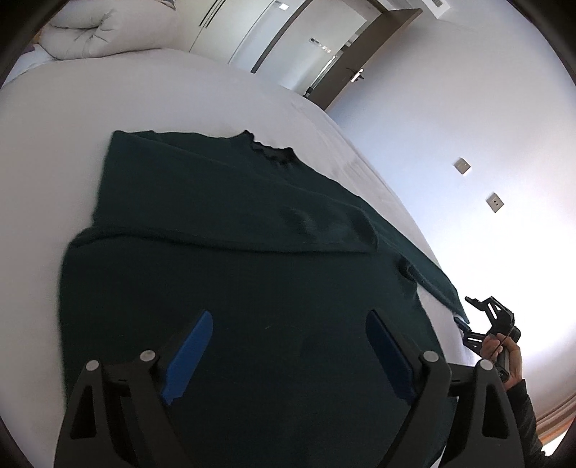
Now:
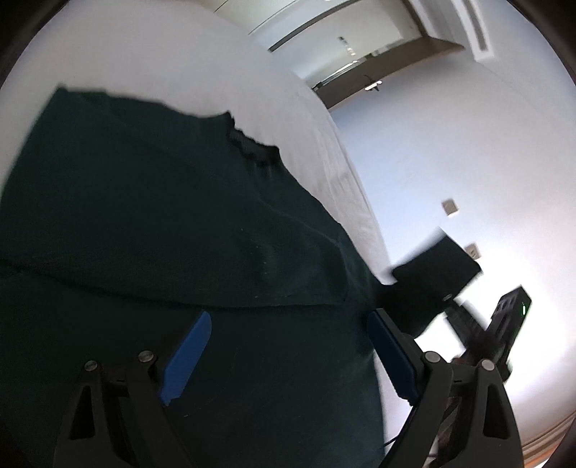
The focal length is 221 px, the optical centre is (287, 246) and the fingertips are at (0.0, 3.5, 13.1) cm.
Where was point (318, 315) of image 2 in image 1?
[356, 260]
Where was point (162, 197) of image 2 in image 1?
[220, 190]
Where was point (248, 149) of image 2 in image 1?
[270, 153]
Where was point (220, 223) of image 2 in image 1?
[264, 201]
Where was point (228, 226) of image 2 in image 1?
[271, 202]
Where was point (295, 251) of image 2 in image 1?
[326, 214]
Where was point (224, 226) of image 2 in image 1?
[267, 203]
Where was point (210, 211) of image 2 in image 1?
[255, 195]
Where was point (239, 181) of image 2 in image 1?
[270, 175]
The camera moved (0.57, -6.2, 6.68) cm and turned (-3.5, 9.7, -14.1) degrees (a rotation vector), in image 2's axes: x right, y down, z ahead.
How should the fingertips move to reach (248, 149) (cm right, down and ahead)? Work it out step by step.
Same point in image 1: (270, 153)
Lens distortion: too large to triangulate
Depth ≈ 27.2 cm
Right of the camera ≈ -5.2 cm
Down from the camera ≈ -13.0 cm
Offset = (right, down, depth) - fingertips = (-5.2, -13.0, 27.2) - (0.0, 3.5, 13.1) = (-5.2, -16.5, 14.1) cm
If I closed now, would that point be between the fingertips? no
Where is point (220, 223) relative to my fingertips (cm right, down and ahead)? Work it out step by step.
Same point in image 1: (264, 201)
Lens distortion: small
With the camera's turn undone = (264, 201) rotated by (3.5, -9.7, 14.1) degrees = (239, 176)
Disparity in y = 176 - 223 = -47 px
Pixels from centre = 176 - 246 = -70 px
Depth = (focal length * move down - pixels from centre * move ahead) / disparity = (221 * (-6.2) - (-70) * 6.68) / (-47) = (-1370.2 - (-467.6)) / (-47) = -902.6 / (-47) = 19.2 cm
Right of the camera ≈ -6.0 cm
Down from the camera ≈ -2.1 cm
Offset = (right, down, depth) - fingertips = (-6.0, -2.1, 19.2) - (0.0, 3.5, 13.1) = (-6.0, -5.6, 6.1) cm
If I closed now, would that point be between the fingertips? no
